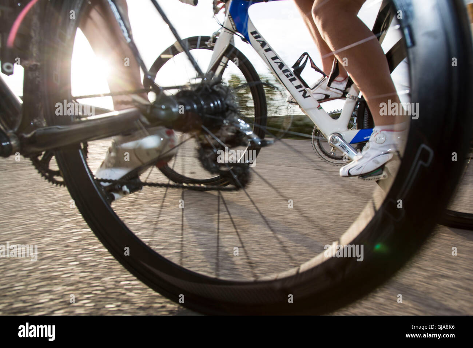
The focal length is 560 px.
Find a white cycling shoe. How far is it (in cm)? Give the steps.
Position in the image: (136, 154)
Edges: (96, 176), (174, 133)
Apparent size = sqrt((174 - 96)**2 + (176 - 133)**2) = 89 px
Real size ~ 25.3 cm
Depth = focal length * real size / apparent size = 560 * 25.3 / 89 = 159.2 cm
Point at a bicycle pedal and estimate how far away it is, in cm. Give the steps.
Position in the image: (374, 175)
Edges: (358, 177), (387, 173)
Apparent size = sqrt((387 - 358)**2 + (177 - 173)**2) = 29 px
Real size ~ 8.1 cm
Depth = focal length * real size / apparent size = 560 * 8.1 / 29 = 156.4 cm
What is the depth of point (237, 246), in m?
1.80
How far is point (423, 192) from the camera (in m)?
1.09
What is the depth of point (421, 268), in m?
1.67
